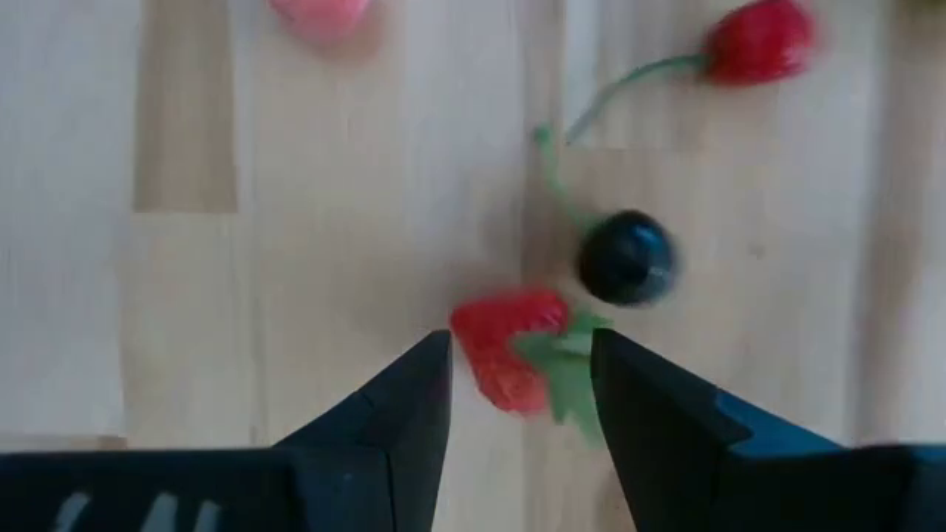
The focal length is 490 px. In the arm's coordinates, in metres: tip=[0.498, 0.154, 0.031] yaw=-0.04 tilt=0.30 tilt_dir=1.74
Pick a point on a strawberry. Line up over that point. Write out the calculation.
Strawberry: at (509, 348)
Going straight down, the gripper lands at: (526, 344)
Gap right in the picture ≈ -0.004 m
Gap up in the picture ≈ -0.001 m
Picture right, in the arm's axes = (cos(yaw), sin(yaw)) = (cos(-0.04), sin(-0.04)) = (0.999, -0.040)
Picture up, in the arm's axes = (-sin(yaw), cos(yaw)) = (0.040, 0.999)
Move = gap right · picture right + gap up · picture up = -0.004 · (0.999, -0.040) + (-0.001) · (0.040, 0.999) = (-0.004, -0.001) m
Target = tip + move = (0.498, 0.154) + (-0.004, -0.001) = (0.494, 0.153) m
Distance to move = √((-0.004)² + (-0.001)²) = 0.004 m
Already lined up (within 0.02 m)? 0.004 < 0.02, so yes
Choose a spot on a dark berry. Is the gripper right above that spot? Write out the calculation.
Dark berry: at (625, 257)
Going straight down, the gripper lands at: (526, 344)
Gap right in the picture ≈ 0.024 m
Gap up in the picture ≈ 0.021 m
Picture right, in the arm's axes = (cos(yaw), sin(yaw)) = (cos(-0.04), sin(-0.04)) = (0.999, -0.040)
Picture up, in the arm's axes = (-sin(yaw), cos(yaw)) = (0.040, 0.999)
Move = gap right · picture right + gap up · picture up = 0.024 · (0.999, -0.040) + 0.021 · (0.040, 0.999) = (0.025, 0.020) m
Target = tip + move = (0.498, 0.154) + (0.025, 0.020) = (0.523, 0.174) m
Distance to move = √(0.025² + 0.020²) = 0.032 m
Lined up (within 0.02 m)? 0.032 ≥ 0.02, so no
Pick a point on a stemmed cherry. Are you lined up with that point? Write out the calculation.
Stemmed cherry: at (759, 42)
Going straight down, the gripper lands at: (526, 344)
Gap right in the picture ≈ 0.054 m
Gap up in the picture ≈ 0.072 m
Picture right, in the arm's axes = (cos(yaw), sin(yaw)) = (cos(-0.04), sin(-0.04)) = (0.999, -0.040)
Picture up, in the arm's axes = (-sin(yaw), cos(yaw)) = (0.040, 0.999)
Move = gap right · picture right + gap up · picture up = 0.054 · (0.999, -0.040) + 0.072 · (0.040, 0.999) = (0.057, 0.070) m
Target = tip + move = (0.498, 0.154) + (0.057, 0.070) = (0.555, 0.224) m
Distance to move = √(0.057² + 0.070²) = 0.090 m
Lined up (within 0.02 m)? 0.090 ≥ 0.02, so no
